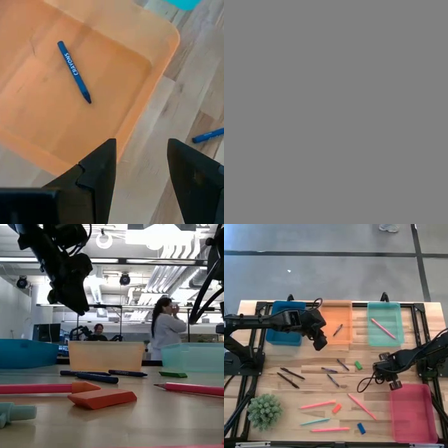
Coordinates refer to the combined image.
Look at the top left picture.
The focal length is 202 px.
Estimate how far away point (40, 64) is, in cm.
25.0
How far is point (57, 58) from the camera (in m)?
0.255
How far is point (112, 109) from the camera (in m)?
0.250
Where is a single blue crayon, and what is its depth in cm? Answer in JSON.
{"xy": [74, 72], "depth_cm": 24.7}
